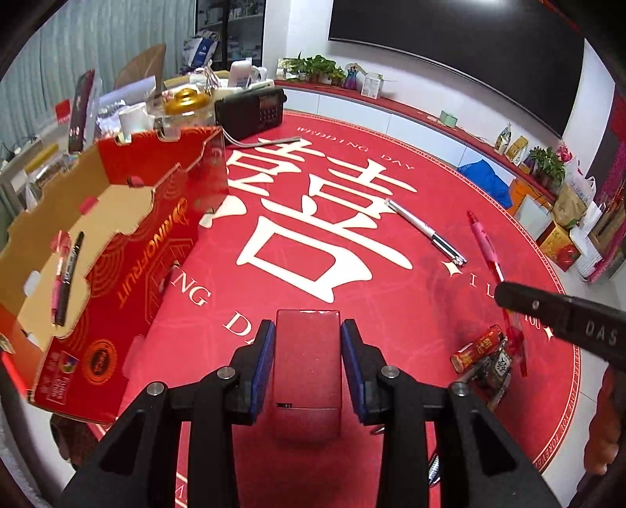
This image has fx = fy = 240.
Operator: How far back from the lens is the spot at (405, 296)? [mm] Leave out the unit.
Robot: 211
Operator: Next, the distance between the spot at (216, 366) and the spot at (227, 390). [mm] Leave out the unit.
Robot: 101
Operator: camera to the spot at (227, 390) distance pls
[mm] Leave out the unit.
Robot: 70
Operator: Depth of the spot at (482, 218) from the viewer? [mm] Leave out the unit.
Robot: 319
